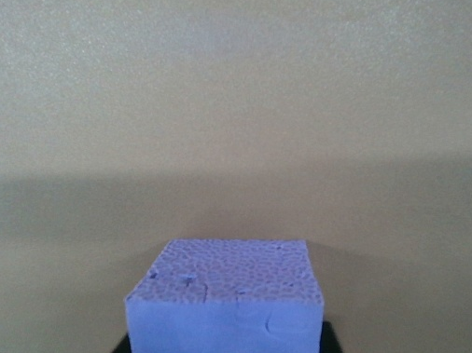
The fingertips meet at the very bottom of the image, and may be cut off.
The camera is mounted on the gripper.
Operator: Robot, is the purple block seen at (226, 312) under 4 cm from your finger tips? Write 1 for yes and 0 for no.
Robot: 0
